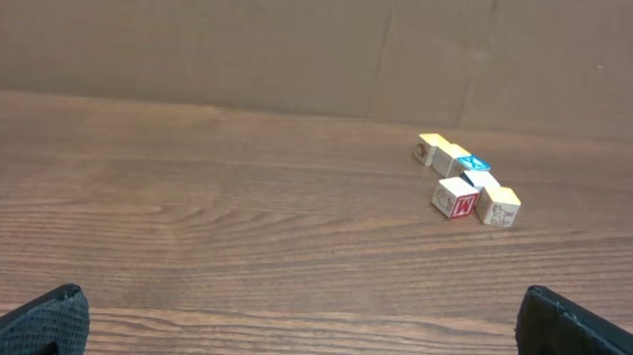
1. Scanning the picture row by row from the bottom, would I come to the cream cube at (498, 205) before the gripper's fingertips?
No.
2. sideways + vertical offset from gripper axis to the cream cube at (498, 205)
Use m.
Move 0.205 m to the right and 0.148 m down.
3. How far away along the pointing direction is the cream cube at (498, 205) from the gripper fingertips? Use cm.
Something like 28.2 cm.
